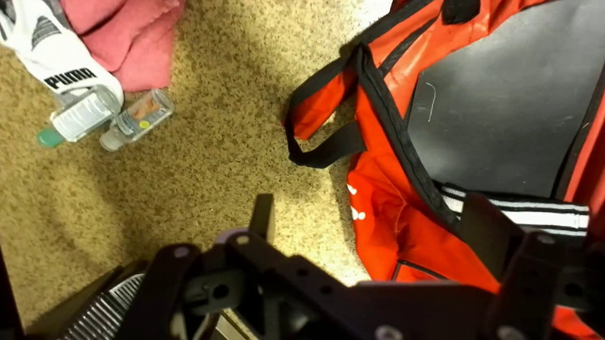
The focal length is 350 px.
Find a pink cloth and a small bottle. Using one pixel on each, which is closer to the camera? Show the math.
Pink cloth: pixel (123, 27), depth ≈ 36.7 cm
Small bottle: pixel (139, 118), depth ≈ 40.5 cm
Comparison: 36.7 < 40.5
Answer: pink cloth
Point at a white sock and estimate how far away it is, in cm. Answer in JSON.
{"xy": [38, 36], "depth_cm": 33.5}
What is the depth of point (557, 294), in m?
0.09
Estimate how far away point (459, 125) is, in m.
0.43
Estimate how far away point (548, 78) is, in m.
0.40
